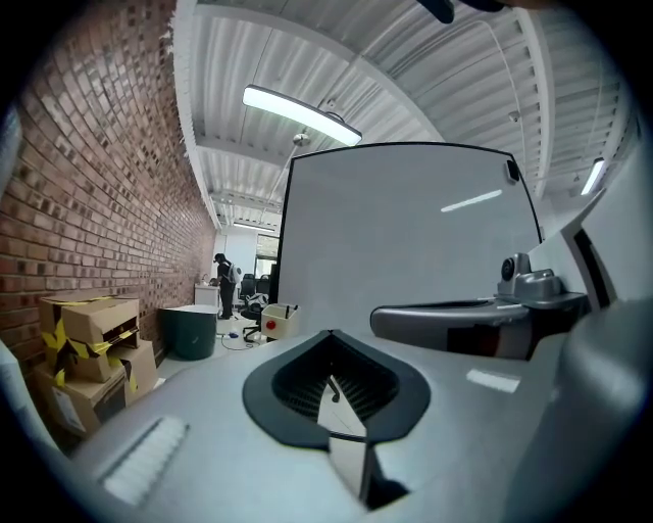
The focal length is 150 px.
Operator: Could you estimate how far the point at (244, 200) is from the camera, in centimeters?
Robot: 334.2 cm.
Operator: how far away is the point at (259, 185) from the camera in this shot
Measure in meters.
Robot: 2.995 m.
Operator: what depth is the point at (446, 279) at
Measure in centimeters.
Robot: 46.8 cm.
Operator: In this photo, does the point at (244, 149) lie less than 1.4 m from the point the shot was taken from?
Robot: No.
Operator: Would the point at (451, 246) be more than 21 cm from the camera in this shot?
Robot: Yes.
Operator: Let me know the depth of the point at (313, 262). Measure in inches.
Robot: 24.1 in.
